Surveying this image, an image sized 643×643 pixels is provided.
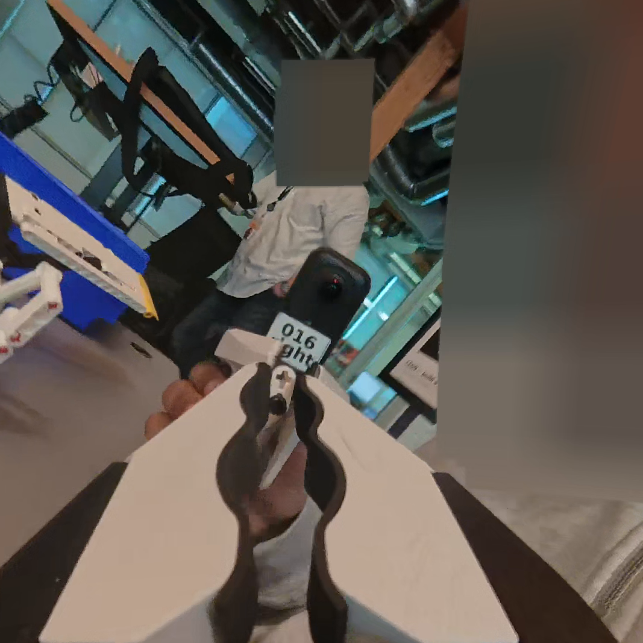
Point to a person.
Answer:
[296, 243]

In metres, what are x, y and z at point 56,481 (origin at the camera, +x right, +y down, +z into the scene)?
(-0.140, 0.086, 0.237)

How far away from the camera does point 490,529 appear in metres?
0.078

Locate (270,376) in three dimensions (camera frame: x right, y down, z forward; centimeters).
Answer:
(-1.4, 1.6, 12.9)

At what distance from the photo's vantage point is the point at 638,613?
16.8 centimetres

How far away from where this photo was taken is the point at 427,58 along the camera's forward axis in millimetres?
3151

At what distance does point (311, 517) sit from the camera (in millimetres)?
275

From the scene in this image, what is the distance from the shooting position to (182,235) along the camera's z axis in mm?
2190

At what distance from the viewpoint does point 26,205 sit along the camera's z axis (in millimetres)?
317

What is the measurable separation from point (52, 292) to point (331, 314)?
0.168 metres

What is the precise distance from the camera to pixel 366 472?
91 mm

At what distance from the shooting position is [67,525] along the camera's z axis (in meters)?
0.074

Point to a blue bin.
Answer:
[14,167]
